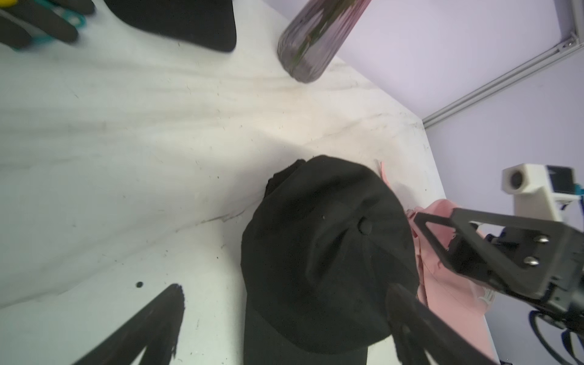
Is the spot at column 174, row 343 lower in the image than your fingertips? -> Yes.
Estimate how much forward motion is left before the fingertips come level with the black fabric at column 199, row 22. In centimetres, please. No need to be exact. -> It's 30 cm.
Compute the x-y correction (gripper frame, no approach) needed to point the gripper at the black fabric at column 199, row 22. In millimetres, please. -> Move 129 mm left and 146 mm up.
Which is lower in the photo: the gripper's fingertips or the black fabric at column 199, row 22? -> The gripper's fingertips are lower in the photo.
